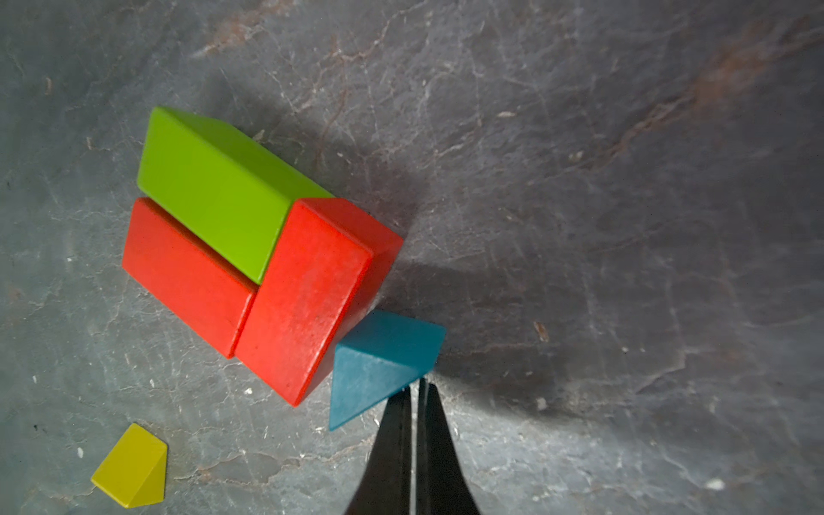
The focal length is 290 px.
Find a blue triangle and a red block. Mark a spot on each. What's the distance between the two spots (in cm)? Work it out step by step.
Blue triangle: at (379, 360), depth: about 8.6 cm
Red block: at (307, 290), depth: about 9.0 cm
Offset across the image: about 3.0 cm
Depth offset = 9.0 - 8.6 = 0.4 cm
Total distance = sqrt(offset across the image^2 + depth offset^2) = sqrt(3.0^2 + 0.4^2) = 3.0 cm
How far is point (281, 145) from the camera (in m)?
0.119
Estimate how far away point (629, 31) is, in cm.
8.1
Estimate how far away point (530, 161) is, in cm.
9.3
